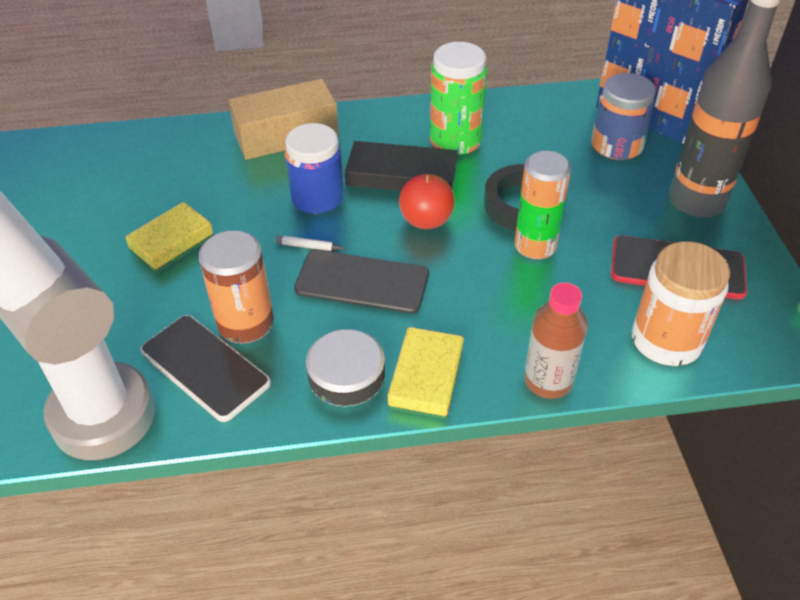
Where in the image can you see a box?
[280,115]

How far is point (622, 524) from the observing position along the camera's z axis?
1776 millimetres

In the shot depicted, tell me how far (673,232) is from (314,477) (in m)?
1.056

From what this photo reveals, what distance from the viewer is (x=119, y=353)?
0.961 meters

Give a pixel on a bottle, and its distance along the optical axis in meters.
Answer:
(556, 343), 0.846 meters

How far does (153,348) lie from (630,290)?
0.564 meters

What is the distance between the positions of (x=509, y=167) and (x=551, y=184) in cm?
18.5

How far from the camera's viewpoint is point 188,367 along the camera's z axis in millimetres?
937

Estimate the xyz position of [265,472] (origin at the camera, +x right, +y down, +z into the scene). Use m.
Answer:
(-0.297, 0.381, 1.866)

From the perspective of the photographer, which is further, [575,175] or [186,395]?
[575,175]

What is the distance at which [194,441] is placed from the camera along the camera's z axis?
88.3 centimetres

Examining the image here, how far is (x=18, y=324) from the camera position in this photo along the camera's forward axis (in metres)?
0.714

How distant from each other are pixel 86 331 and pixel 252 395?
212 mm

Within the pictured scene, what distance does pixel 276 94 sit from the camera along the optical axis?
1.192 meters

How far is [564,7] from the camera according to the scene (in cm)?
316.9

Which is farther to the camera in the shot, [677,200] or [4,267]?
[677,200]

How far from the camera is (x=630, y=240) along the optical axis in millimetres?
1064

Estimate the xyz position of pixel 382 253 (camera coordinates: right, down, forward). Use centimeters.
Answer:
(-2.2, -5.9, 106.4)
